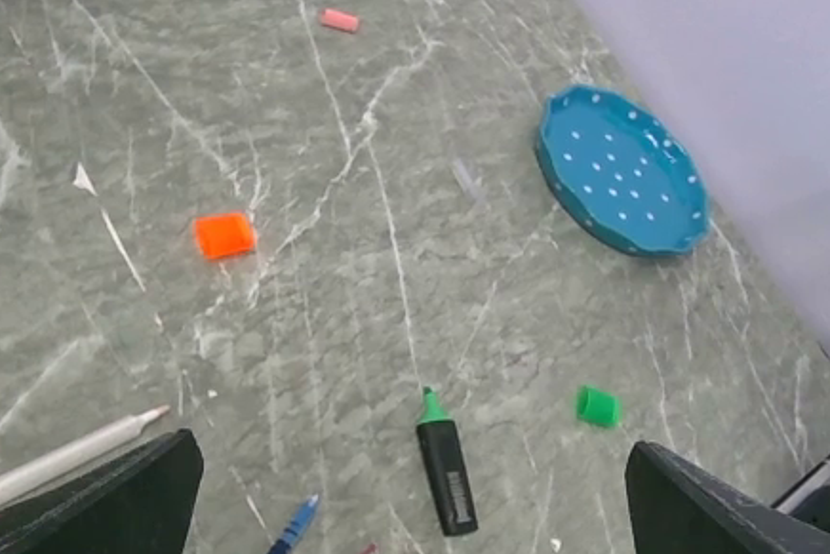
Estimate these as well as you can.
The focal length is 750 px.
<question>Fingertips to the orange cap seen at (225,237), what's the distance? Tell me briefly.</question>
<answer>382 mm away.</answer>
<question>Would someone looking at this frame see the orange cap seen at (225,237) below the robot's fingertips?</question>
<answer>No.</answer>
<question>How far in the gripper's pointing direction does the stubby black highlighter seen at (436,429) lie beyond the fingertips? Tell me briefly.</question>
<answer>Estimated 195 mm.</answer>
